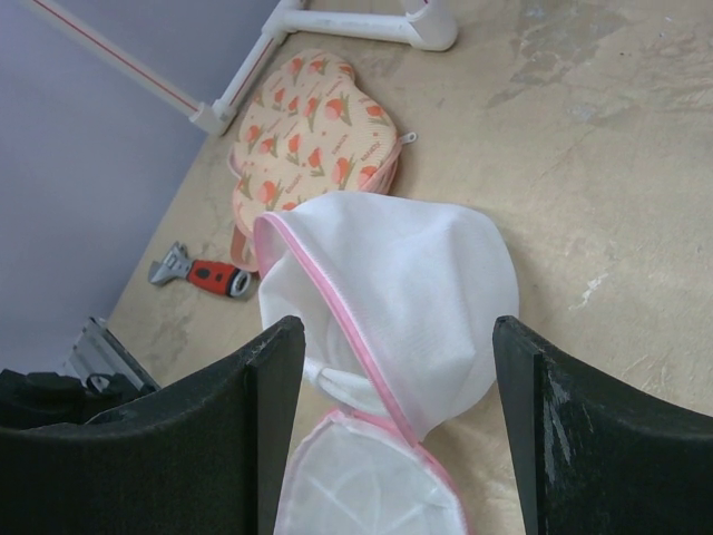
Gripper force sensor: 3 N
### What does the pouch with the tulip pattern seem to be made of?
Fabric

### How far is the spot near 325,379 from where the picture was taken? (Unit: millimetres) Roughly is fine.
269 mm

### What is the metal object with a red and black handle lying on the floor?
It is an adjustable wrench.

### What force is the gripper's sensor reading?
The gripper's force sensor reads 3 N.

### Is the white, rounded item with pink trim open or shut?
It is open.

